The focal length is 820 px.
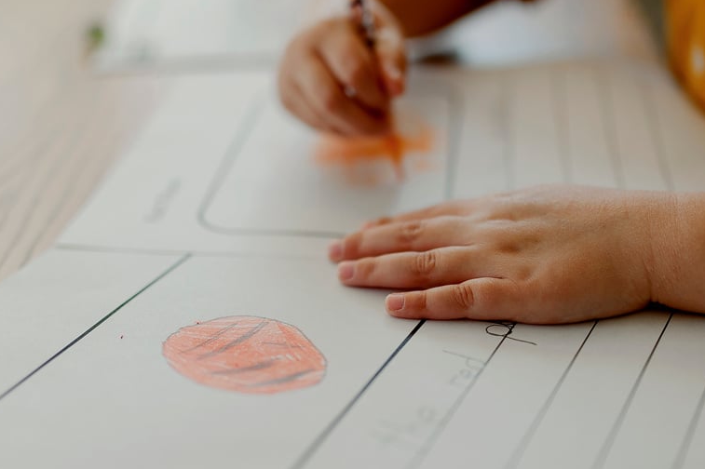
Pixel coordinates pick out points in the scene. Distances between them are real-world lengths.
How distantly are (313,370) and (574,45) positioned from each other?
1.55 ft

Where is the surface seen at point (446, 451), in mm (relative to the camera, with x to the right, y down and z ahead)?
(35, 82, 306)

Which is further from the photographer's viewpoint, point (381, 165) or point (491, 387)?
point (381, 165)

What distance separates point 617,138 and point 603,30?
0.76 ft

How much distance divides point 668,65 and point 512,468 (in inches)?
20.9

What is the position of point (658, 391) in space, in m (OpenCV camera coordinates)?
(0.13, 0.06, 0.33)

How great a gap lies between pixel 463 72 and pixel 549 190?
0.26 meters

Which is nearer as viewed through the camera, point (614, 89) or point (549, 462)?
point (549, 462)

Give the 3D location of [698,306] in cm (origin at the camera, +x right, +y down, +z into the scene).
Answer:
(16, 3, 37)

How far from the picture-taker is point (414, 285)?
41 centimetres

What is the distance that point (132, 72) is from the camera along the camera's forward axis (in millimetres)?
687

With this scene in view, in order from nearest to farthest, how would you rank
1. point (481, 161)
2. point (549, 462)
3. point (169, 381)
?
1. point (549, 462)
2. point (169, 381)
3. point (481, 161)

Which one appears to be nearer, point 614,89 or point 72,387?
point 72,387

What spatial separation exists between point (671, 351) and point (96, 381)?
0.25 m

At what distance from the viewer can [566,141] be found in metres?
0.55

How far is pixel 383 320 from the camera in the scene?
1.28 ft

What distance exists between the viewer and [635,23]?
0.75 m

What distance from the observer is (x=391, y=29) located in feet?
1.94

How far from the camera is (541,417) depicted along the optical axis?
318 mm

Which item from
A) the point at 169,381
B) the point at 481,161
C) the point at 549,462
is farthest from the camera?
the point at 481,161

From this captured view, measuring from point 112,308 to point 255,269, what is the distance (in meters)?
0.07

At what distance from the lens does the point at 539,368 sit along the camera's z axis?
346 mm

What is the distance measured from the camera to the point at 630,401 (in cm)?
32
